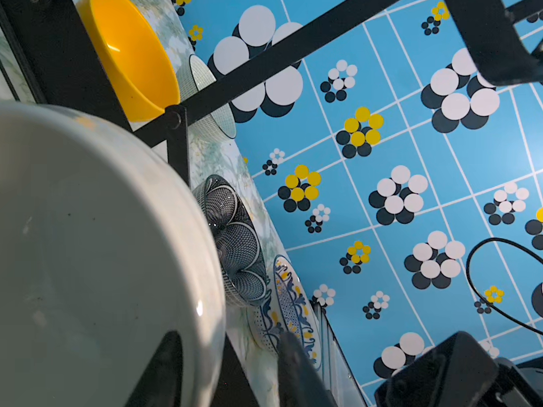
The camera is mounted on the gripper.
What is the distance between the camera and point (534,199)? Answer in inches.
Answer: 26.9 in.
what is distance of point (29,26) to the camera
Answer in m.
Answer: Roughly 0.171 m from the viewpoint.
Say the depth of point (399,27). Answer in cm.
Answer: The depth is 64.0 cm.
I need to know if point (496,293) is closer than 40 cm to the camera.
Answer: No.
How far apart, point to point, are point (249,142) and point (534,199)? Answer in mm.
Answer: My estimate is 524 mm.
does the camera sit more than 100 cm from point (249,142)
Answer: No.
